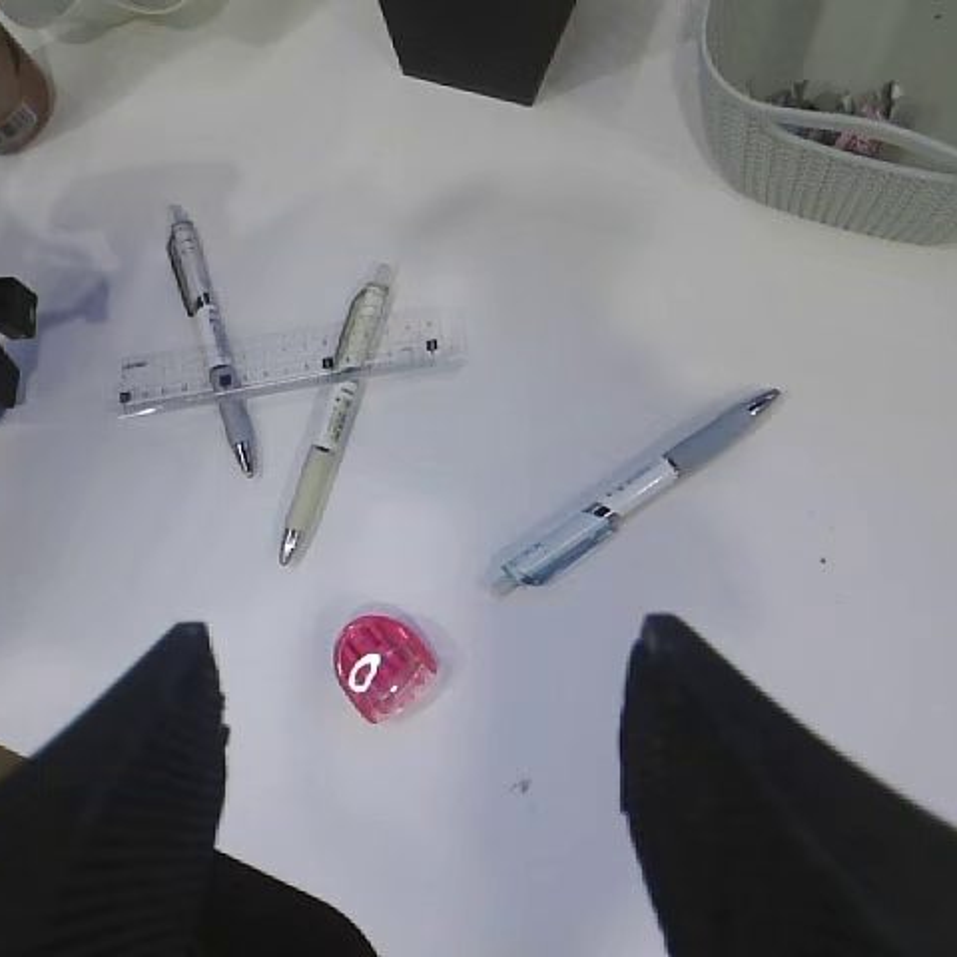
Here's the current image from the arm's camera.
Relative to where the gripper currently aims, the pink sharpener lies 1 centimetre left and 18 centimetres down.
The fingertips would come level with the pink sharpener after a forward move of 23 centimetres.
